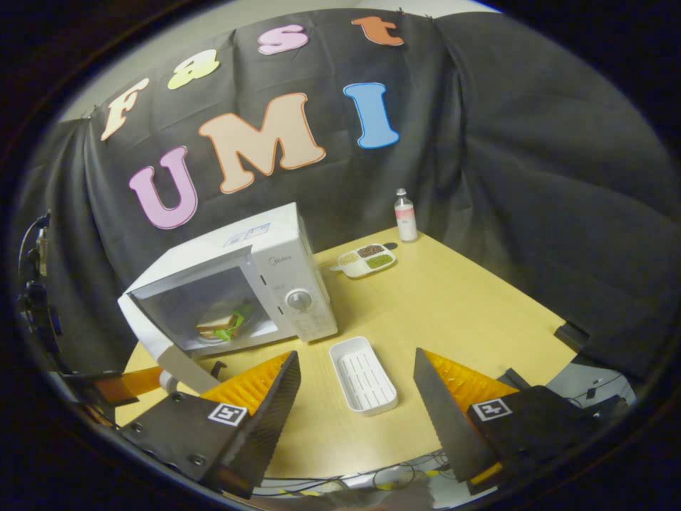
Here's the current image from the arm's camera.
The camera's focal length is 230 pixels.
From the camera's point of view, how much farther is the surface at (x=469, y=238) than the surface at (x=170, y=335)? In m, please. Digits only.
Answer: 0.506
Please estimate how far the surface at (x=299, y=172) lies from the surface at (x=300, y=116). In m, please. Digits only.
Answer: 0.221
Measure how far the surface at (x=469, y=238) and the surface at (x=318, y=231) are from each other. In m, please. Digits only.
Answer: 0.666
If I'm looking through this camera, how far away is the surface at (x=274, y=404)? In m, please. Digits only.
Answer: 0.081
